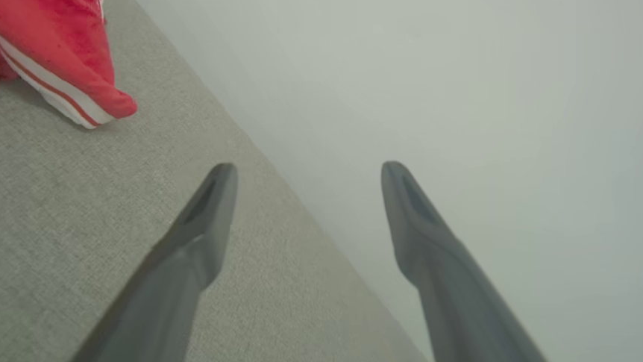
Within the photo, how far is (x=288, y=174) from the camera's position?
0.704 m

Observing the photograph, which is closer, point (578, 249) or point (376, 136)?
point (376, 136)

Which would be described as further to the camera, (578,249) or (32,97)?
(578,249)

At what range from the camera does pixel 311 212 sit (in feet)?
2.430

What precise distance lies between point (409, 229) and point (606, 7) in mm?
670

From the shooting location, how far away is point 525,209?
2.326ft

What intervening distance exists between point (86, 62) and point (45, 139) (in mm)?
55

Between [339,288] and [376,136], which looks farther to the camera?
[376,136]

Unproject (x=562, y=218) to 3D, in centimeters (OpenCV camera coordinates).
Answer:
(47.0, 7.3, 71.3)

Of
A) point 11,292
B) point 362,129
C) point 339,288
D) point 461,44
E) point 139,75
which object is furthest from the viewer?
point 362,129

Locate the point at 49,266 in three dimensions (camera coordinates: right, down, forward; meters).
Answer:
(-0.141, 0.045, 0.191)

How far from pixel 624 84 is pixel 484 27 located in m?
0.260

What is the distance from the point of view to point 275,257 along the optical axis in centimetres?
36.7

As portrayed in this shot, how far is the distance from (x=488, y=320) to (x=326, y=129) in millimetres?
604

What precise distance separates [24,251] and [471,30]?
0.606 metres

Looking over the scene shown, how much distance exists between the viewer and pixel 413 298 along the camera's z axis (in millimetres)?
819

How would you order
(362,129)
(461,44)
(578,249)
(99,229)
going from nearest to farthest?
(99,229)
(461,44)
(362,129)
(578,249)

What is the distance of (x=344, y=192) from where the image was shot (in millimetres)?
717

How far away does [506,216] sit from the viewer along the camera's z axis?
0.720 metres

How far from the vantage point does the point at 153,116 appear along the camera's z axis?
31.3 cm

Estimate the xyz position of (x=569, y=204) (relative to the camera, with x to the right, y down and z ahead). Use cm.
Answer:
(47.6, 4.6, 69.7)

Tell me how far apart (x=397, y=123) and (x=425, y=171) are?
0.110 m

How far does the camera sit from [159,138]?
305mm
